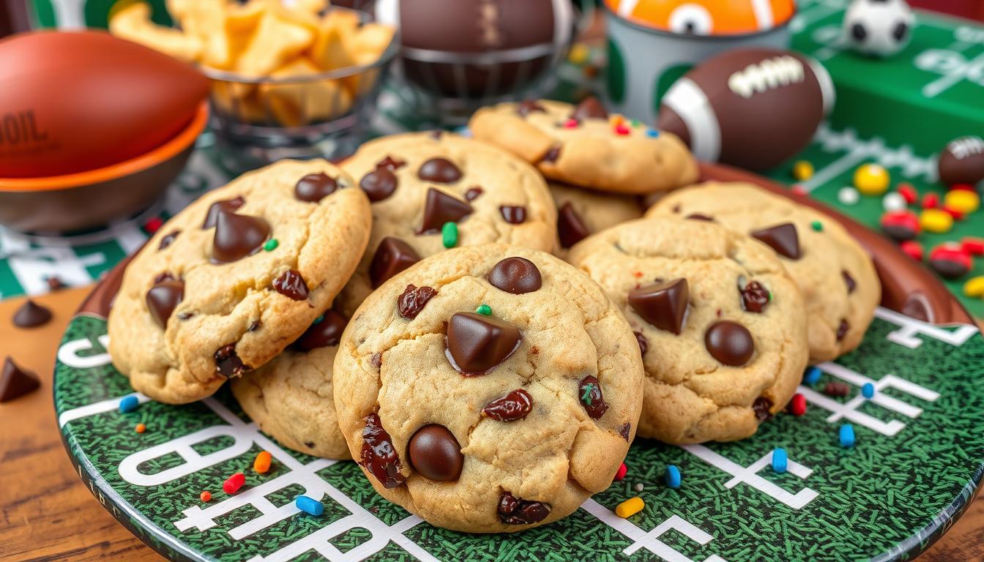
the chocolate chip located at (380, 454) ↔ the mini football located at (748, 107) distance	0.246 meters.
depth to the melted chocolate chunk located at (479, 342)	0.332 meters.
farther object (the mini football located at (748, 107) | the chocolate chip located at (380, 454))	The mini football.
farther from lens, the point at (464, 275) or the point at (234, 63)	The point at (234, 63).
which farther the cookie located at (488, 388) or the point at (4, 58)	The point at (4, 58).
depth reading for the point at (859, 70)	0.586 meters.
distance the point at (4, 58) to the cookie located at (488, 388)	0.225 meters.
